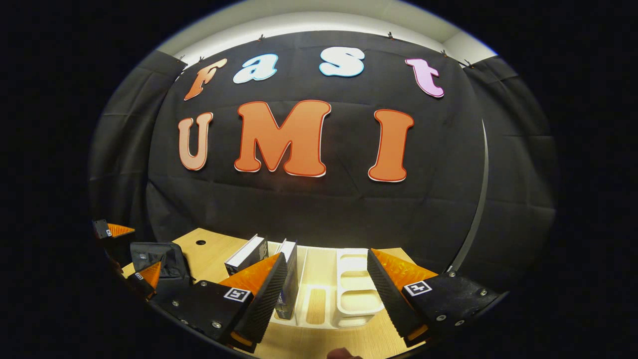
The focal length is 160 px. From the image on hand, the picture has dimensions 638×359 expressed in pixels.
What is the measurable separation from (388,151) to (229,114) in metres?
0.631

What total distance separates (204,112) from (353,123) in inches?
25.83

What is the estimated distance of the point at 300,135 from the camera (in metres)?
0.515

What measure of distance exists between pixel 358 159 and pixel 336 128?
5.58 inches

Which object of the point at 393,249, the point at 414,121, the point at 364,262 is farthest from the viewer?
the point at 393,249

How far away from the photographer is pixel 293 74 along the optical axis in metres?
0.462

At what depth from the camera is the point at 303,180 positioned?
0.571 meters

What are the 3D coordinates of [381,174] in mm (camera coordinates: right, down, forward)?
(216, -37, 538)

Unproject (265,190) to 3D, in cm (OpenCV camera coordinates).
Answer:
(-21.1, 3.0, 60.4)

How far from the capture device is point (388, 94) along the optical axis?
0.452 metres

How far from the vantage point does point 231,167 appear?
0.590 metres

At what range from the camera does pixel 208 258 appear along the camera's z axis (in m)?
0.477

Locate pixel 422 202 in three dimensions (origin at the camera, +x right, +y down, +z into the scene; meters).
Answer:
(0.417, 0.086, 0.559)

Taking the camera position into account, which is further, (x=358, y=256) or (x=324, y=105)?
(x=324, y=105)

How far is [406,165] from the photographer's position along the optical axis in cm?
52.2

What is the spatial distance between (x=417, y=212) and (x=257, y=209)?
26.60 inches

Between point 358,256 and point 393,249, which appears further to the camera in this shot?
point 393,249

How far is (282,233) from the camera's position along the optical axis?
670 mm

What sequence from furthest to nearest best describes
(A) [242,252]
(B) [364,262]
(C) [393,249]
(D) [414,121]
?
1. (C) [393,249]
2. (D) [414,121]
3. (B) [364,262]
4. (A) [242,252]

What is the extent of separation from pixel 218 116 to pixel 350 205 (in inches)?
27.03

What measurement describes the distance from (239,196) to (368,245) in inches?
24.08

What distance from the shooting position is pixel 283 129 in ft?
1.686

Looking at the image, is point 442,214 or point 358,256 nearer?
point 358,256
